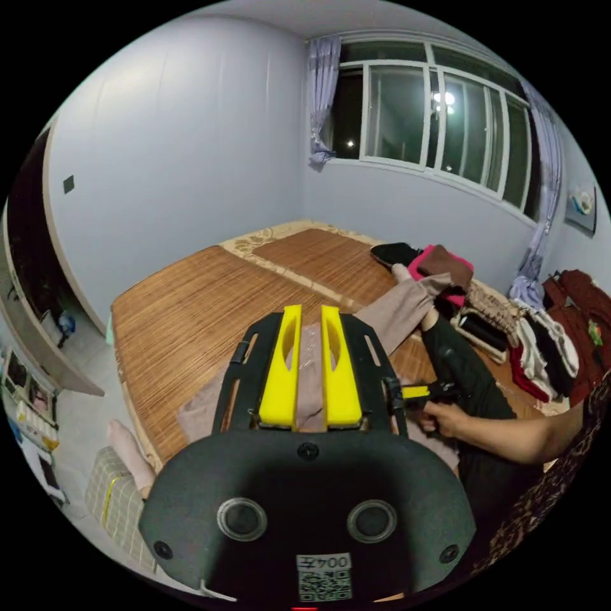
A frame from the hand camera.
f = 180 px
Can you tell how far the spot at pixel x=457, y=229 is from the camera? Round it.
57 in

Has the spot at pixel x=459, y=303 got more than 40 in of space between it and the camera? (Y/N)
N

Compute the depth of the spot at pixel x=178, y=316 in camera coordinates. Round it.
28 in

If I'm looking through this camera, how far away is the spot at pixel x=202, y=213? Round it.
60 in

Out of the spot at pixel x=222, y=314 and the spot at pixel x=369, y=272, which is closer in?
The spot at pixel x=222, y=314

I'd like the distance from the camera to the spot at pixel x=368, y=173. Round it.
70 in

